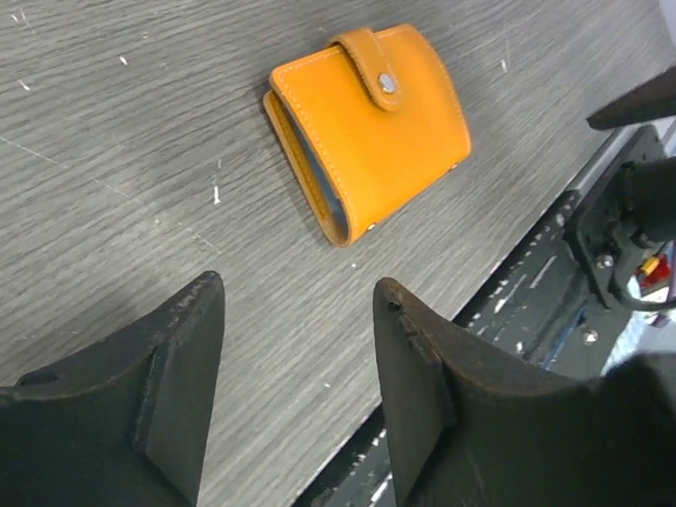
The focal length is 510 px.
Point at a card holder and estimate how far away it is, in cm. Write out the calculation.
Pixel: (362, 109)
Edge pixels: (329, 47), (410, 198)
Apparent size = √((410 − 329)² + (198 − 47)²) = 171 px
Real size ≈ 7.6 cm
Distance from the camera = focal length × real size / apparent size = 510 × 7.6 / 171 = 22.7 cm
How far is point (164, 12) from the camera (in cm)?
19.1
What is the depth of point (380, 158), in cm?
21.8
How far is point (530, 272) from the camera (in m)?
0.312
